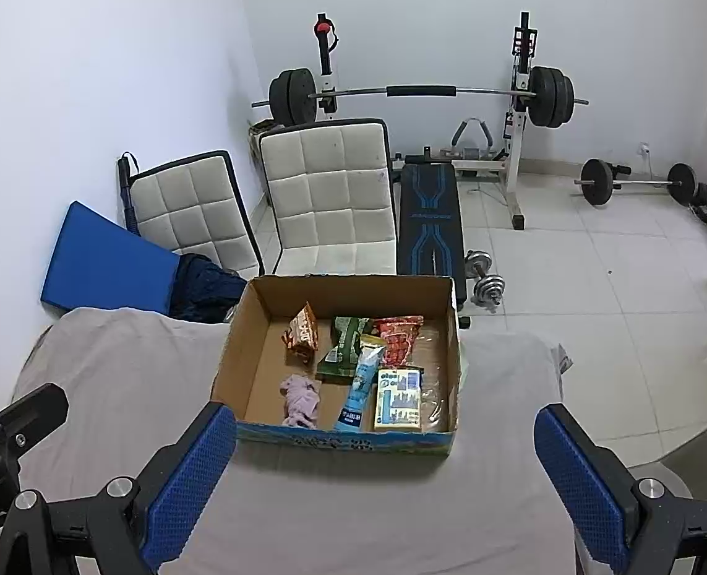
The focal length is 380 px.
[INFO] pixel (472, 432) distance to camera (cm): 51
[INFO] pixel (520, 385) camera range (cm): 55
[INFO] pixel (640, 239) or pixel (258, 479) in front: pixel (258, 479)
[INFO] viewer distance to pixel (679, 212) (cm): 184
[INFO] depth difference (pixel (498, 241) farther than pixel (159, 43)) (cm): 71
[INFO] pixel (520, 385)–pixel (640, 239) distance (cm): 183
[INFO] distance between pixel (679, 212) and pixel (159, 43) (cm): 307
